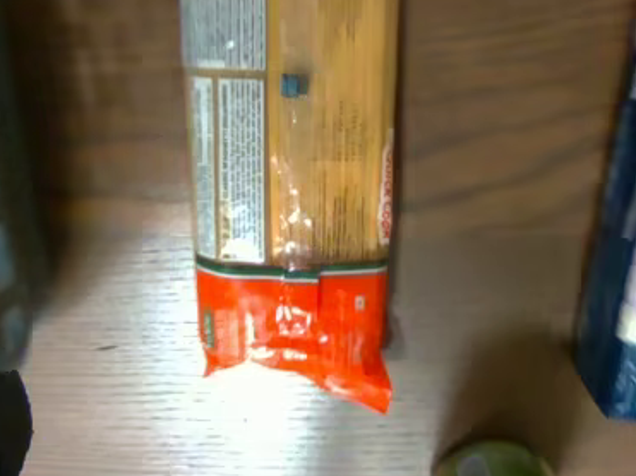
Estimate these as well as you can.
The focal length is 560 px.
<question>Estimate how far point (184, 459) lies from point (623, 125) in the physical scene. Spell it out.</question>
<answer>twenty-eight centimetres</answer>
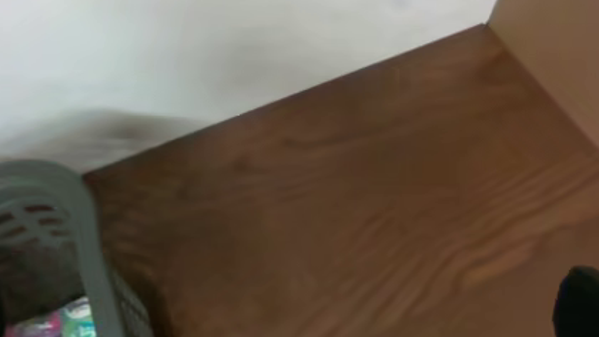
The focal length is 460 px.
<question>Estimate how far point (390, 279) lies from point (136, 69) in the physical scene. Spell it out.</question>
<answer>forty centimetres</answer>
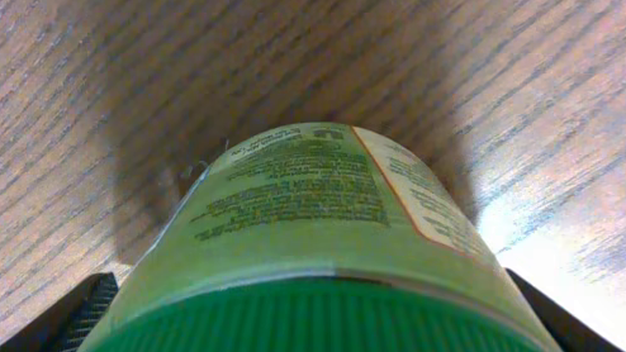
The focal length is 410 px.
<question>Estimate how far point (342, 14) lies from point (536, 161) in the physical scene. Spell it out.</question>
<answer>six centimetres</answer>
